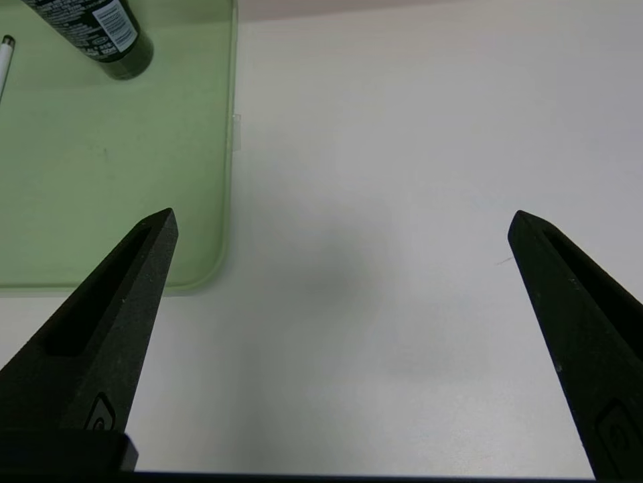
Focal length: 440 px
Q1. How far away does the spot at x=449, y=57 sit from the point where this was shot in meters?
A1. 0.339 m

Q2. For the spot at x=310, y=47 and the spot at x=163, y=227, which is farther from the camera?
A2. The spot at x=310, y=47

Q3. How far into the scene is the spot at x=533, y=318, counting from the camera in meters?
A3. 0.292 m

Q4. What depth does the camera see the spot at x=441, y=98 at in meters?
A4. 0.332 m

